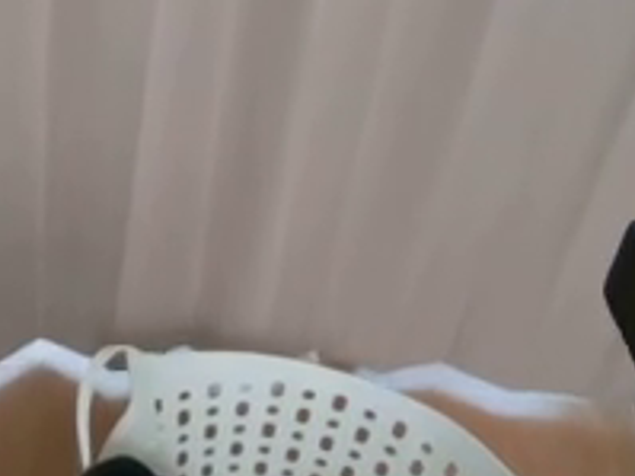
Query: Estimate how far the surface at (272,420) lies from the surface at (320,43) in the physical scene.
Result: 42.4 cm
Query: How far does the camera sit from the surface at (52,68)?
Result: 116.7 cm
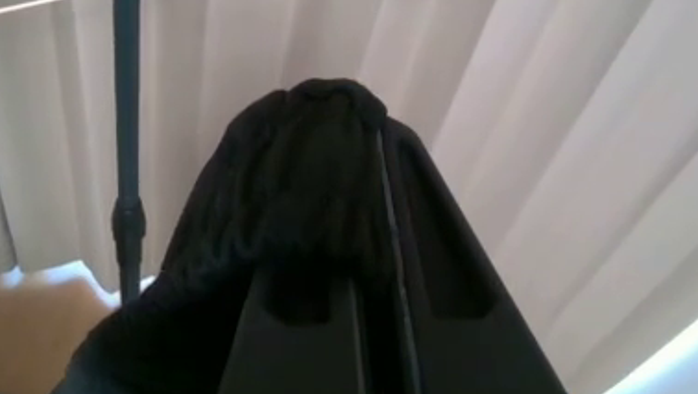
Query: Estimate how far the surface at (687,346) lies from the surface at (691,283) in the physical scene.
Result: 17.2 cm
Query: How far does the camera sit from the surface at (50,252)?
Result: 135.2 cm
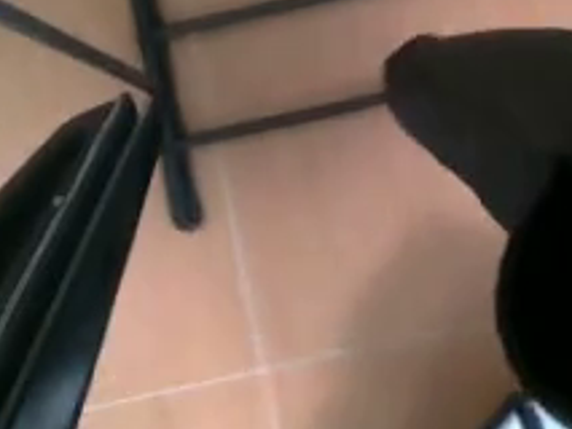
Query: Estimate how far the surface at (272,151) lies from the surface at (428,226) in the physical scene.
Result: 24.4 cm
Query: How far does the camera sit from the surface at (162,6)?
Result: 129.7 cm
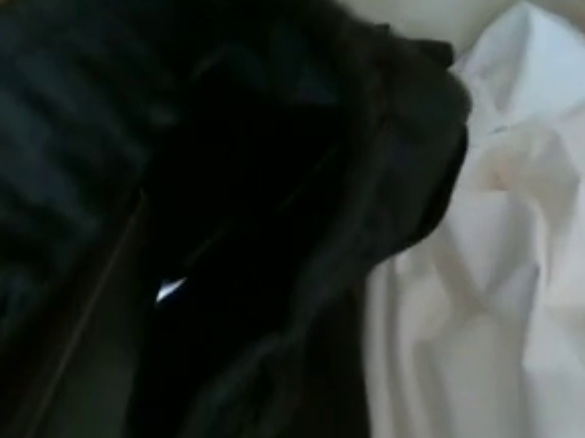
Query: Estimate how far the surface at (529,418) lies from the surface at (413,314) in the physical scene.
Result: 8.6 cm
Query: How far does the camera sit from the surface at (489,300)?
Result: 32.7 cm
